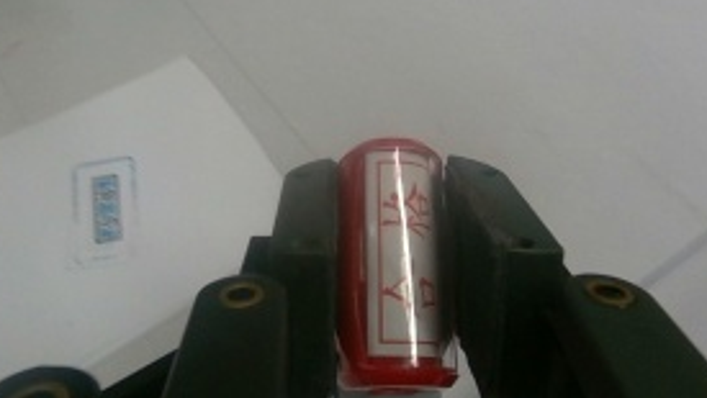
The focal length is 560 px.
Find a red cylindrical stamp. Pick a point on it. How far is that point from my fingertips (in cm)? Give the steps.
Where the fingertips would meet: pixel (385, 206), depth: about 11.2 cm
Red cylindrical stamp: pixel (392, 276), depth: about 8.5 cm
Ahead = object depth - fingertip depth = 8.5 - 11.2 = -2.7 cm
Right of the fingertips: about -0.1 cm
Down from the fingertips: about 0.9 cm
Total distance = sqrt(ahead^2 + right^2 + down^2) = sqrt((-2.7)^2 + (-0.1)^2 + 0.9^2) = 2.8 cm
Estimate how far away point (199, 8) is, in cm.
27.9
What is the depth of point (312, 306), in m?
0.075
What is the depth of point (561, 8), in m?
0.290
